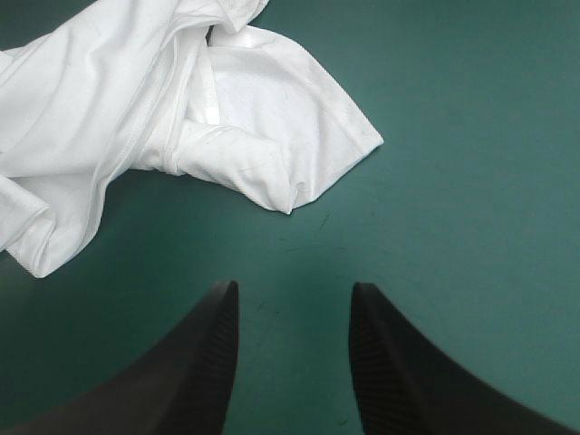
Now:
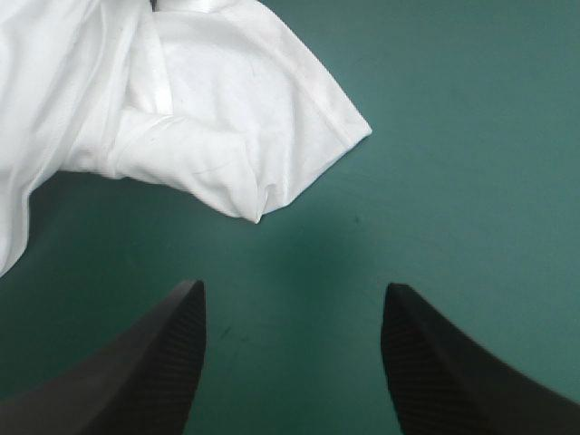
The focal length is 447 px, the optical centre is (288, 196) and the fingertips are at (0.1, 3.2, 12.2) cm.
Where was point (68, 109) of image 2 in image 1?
[143, 117]
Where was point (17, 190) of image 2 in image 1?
[98, 182]
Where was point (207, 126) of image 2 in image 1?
[250, 134]
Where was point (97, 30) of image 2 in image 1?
[169, 57]
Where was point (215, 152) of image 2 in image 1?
[256, 154]
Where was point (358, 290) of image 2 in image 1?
[370, 273]
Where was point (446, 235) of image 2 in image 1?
[444, 228]
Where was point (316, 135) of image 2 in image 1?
[337, 144]
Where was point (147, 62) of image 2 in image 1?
[201, 86]
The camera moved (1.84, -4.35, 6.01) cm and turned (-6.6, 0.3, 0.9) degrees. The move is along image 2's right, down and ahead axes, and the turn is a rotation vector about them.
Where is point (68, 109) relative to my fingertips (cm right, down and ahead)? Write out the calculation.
Same point in image 1: (143, 117)
Lens distortion: small
With the camera's turn undone = (143, 117) rotated by (6.6, -0.3, -0.9) degrees = (135, 65)
Parallax in x = 135 - 68 = 67 px
Pixels from centre = 135 - 288 = -153 px
Depth = (focal length * move right - pixels from centre * move ahead) / parallax = (447 * 1.84 - (-153) * 6.01) / 67 = (822.48 - (-919.53)) / 67 = 1742.01 / 67 = 26.0 cm
Right of the camera = (x - centre x) * depth / focal length = (68 - 288) * 26.0 / 447 = -12.8 cm
Down from the camera = (y - centre y) * depth / focal length = (109 - 196) * 26.0 / 447 = -5.1 cm
From the fingertips = (right, down, depth) - fingertips = (-12.8, -5.1, 26.0) - (0.1, 3.2, 12.2) = (-12.9, -8.3, 13.8) cm
Would closing now pinch that exact spot? no
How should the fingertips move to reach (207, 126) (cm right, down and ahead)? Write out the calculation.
Same point in image 1: (250, 134)
Lens distortion: small
With the camera's turn undone = (250, 134) rotated by (6.6, -0.3, -0.9) degrees = (245, 81)
Parallax in y = 81 - 126 = -45 px
Pixels from centre = 81 - 196 = -115 px
Depth = (focal length * move down - pixels from centre * move ahead) / parallax = (447 * (-4.35) - (-115) * 6.01) / (-45) = (-1944.45 - (-691.15)) / (-45) = -1253.3 / (-45) = 27.9 cm
Right of the camera = (x - centre x) * depth / focal length = (207 - 288) * 27.9 / 447 = -5.1 cm
Down from the camera = (y - centre y) * depth / focal length = (126 - 196) * 27.9 / 447 = -4.4 cm
From the fingertips = (right, down, depth) - fingertips = (-5.1, -4.4, 27.9) - (0.1, 3.2, 12.2) = (-5.2, -7.6, 15.7) cm
Would closing now pinch that exact spot? no
